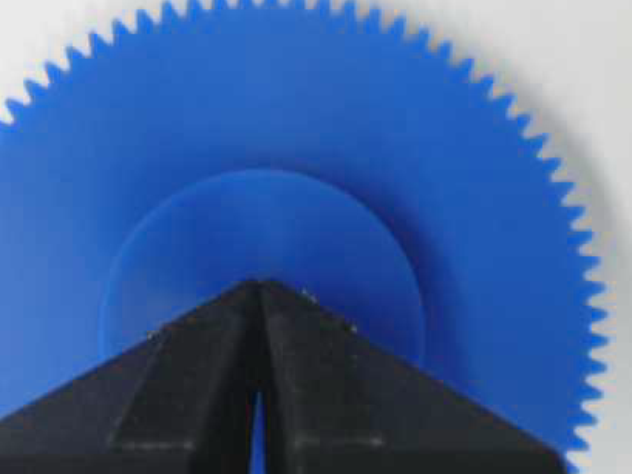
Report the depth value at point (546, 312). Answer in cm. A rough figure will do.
18 centimeters

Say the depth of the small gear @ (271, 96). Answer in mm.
180 millimeters

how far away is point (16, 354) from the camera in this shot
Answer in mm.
180 millimeters

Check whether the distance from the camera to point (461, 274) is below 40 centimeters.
yes

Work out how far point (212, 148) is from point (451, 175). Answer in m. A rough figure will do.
0.04 meters

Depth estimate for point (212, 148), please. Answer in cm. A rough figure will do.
18 centimeters

